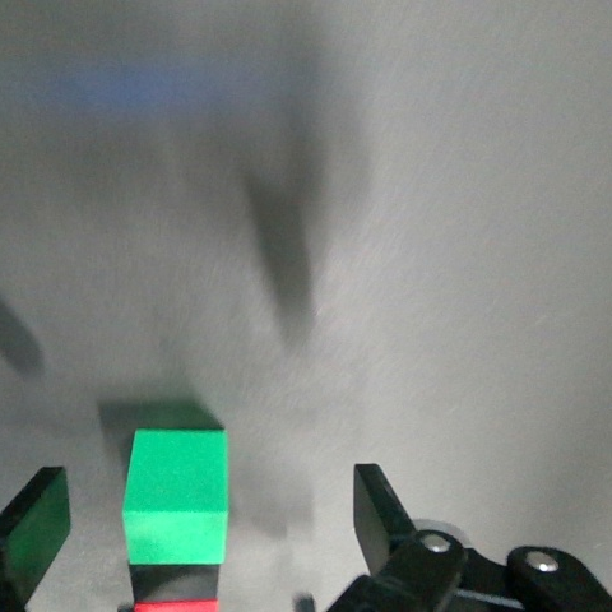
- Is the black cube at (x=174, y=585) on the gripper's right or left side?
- left
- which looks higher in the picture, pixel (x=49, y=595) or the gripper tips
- the gripper tips
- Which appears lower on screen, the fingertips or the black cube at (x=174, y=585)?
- the black cube at (x=174, y=585)
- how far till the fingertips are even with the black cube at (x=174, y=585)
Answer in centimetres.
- approx. 1.4 cm
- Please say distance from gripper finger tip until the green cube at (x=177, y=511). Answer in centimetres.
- approx. 1.7 cm
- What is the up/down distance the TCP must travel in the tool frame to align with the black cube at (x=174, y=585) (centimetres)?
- 4.1 cm down
